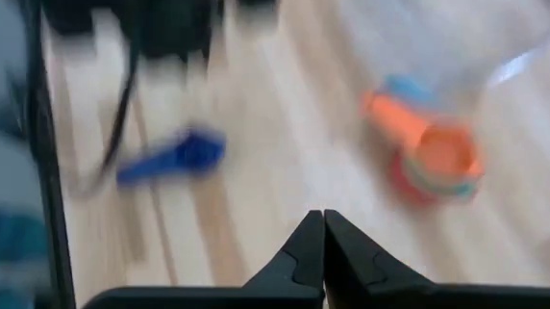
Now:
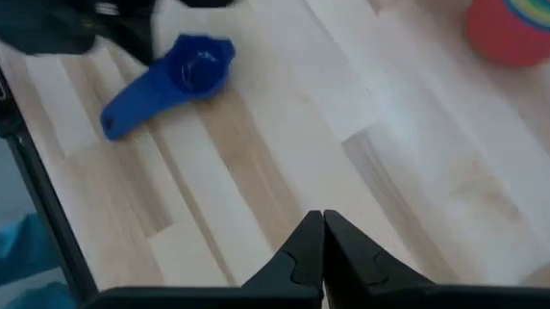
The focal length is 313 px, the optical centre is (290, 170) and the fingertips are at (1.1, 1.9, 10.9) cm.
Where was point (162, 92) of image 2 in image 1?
[167, 160]
